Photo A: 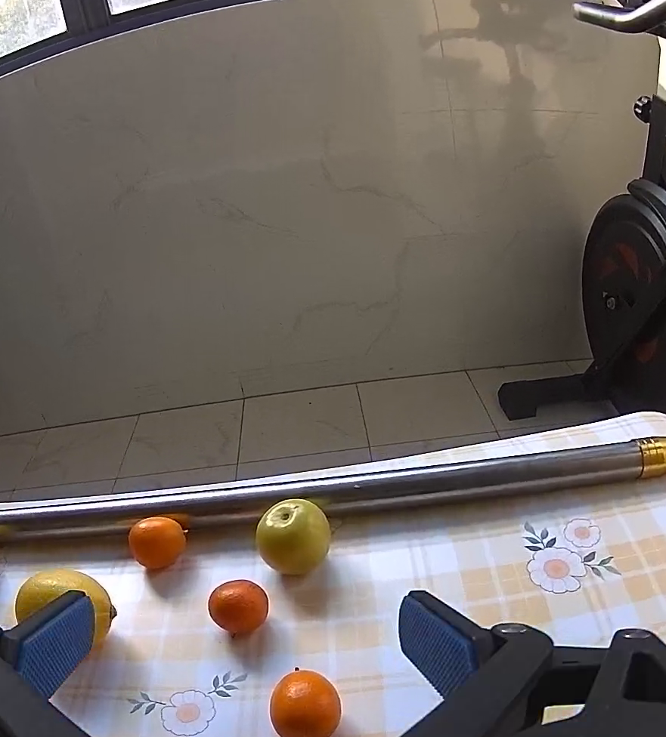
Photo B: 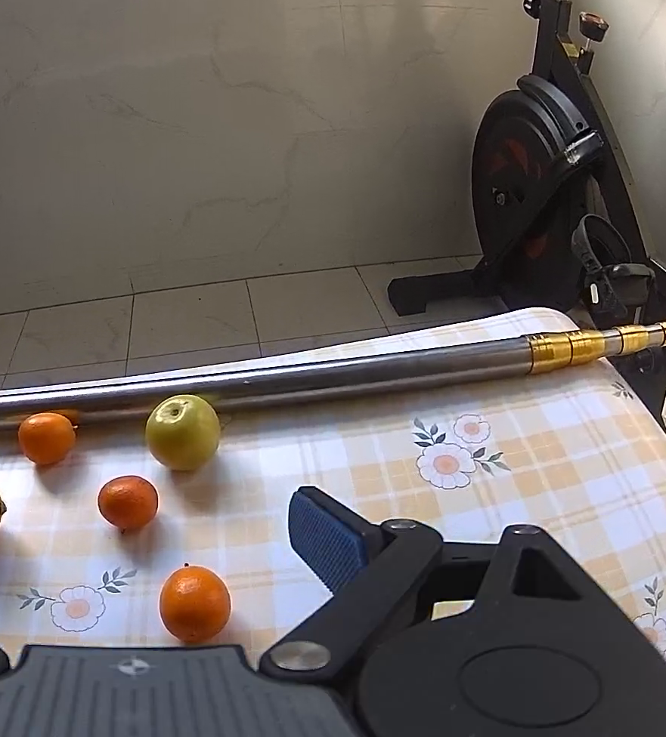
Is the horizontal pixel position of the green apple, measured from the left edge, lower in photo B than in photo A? yes
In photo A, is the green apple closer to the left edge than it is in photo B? no
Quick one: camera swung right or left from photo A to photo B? right
